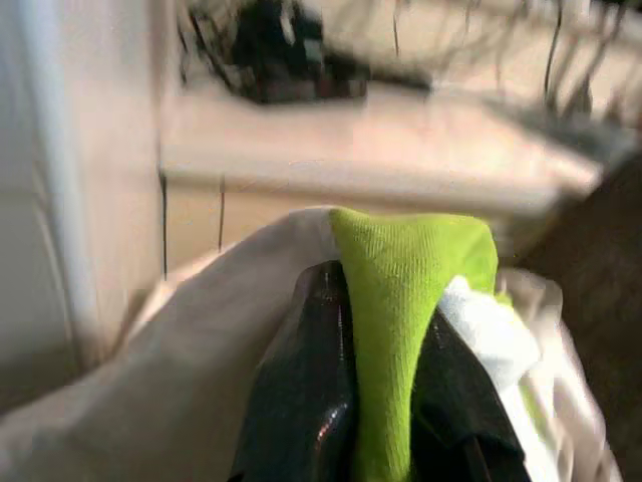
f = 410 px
Not the pixel distance, the real one: how far is the point at (x=56, y=245) from the point at (x=560, y=433)? Estimated: 34.5 cm.
Work out how far the point at (x=202, y=127) is from the camera's viewpoint. Approximately 43.4 cm.
The point at (x=560, y=433) is it farther from camera than the point at (x=56, y=245)? Write 1 for yes and 0 for no. 1
Which is closest to the camera between the point at (x=22, y=63) and the point at (x=342, y=315)? The closer one is the point at (x=342, y=315).
Is the point at (x=27, y=45) more than 7.6 cm from where the picture was taken? Write 1 for yes and 0 for no. 1
